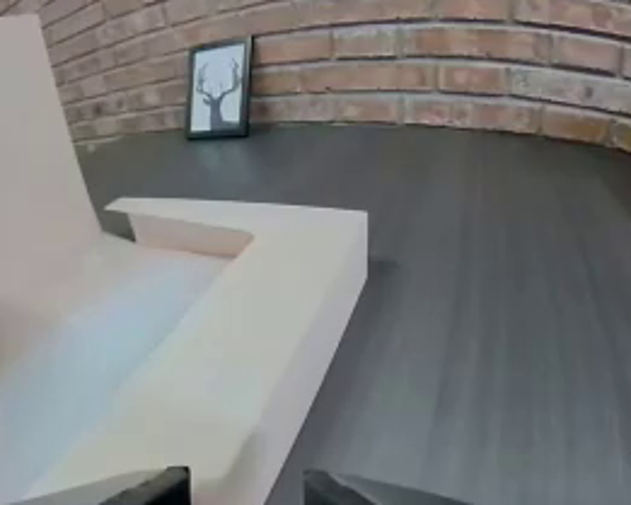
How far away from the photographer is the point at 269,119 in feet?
2.464

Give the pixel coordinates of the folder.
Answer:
(175, 322)

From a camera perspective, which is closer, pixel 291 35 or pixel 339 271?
pixel 339 271

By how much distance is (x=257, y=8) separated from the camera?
63.7 centimetres

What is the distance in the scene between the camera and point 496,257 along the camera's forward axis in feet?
0.984

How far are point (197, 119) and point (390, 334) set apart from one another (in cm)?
66.3

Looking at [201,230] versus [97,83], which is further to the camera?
[97,83]

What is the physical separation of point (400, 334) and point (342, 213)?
8.8 cm

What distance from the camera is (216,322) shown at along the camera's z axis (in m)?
0.153

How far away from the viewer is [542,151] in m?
0.533

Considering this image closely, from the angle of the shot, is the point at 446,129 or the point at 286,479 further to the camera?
the point at 446,129

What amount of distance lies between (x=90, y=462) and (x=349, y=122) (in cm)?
69.9

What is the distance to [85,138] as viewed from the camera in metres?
0.955

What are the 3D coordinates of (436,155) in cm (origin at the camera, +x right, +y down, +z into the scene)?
(17.3, -13.8, 52.1)

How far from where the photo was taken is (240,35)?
2.213 feet

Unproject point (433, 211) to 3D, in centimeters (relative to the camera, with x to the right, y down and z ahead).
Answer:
(12.1, -4.2, 37.5)

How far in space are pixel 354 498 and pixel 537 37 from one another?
687 millimetres

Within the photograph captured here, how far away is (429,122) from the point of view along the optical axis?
0.651 metres
